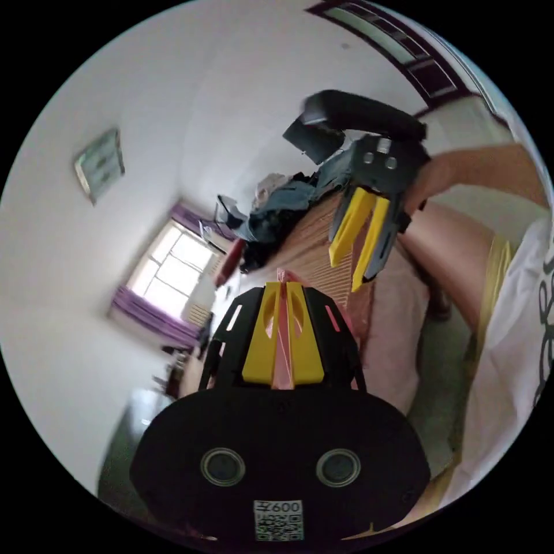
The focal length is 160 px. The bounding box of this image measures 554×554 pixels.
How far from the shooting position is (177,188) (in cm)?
433.7

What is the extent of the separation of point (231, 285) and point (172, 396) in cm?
233.7

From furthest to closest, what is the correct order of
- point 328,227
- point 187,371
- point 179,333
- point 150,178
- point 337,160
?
point 179,333, point 150,178, point 187,371, point 337,160, point 328,227

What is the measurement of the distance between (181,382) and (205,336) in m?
1.252

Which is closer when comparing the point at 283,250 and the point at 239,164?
the point at 283,250

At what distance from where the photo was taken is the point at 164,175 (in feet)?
10.517

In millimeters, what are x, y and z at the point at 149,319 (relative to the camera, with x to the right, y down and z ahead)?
(-4072, 1122, 4052)

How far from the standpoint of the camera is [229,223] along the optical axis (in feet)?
12.622

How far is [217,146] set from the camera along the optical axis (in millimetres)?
3043

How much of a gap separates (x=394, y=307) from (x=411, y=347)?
0.124m

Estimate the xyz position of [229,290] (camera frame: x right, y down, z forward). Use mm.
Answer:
(-601, 84, 1865)

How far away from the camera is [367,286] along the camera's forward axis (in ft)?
1.374

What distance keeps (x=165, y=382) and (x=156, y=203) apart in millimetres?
4776

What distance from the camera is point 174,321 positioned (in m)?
4.402

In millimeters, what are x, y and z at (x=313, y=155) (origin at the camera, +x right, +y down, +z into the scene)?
(571, -2191, 2266)

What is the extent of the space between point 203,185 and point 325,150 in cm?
401.2

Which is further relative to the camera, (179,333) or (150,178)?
(179,333)

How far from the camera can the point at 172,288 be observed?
4.800m

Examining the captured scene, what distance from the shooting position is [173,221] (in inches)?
199.57

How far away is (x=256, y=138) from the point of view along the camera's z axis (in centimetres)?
274.6

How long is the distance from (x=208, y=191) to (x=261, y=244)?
4.832 meters

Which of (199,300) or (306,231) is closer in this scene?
(306,231)

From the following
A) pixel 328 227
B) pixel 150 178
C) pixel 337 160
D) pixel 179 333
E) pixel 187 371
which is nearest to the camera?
pixel 328 227
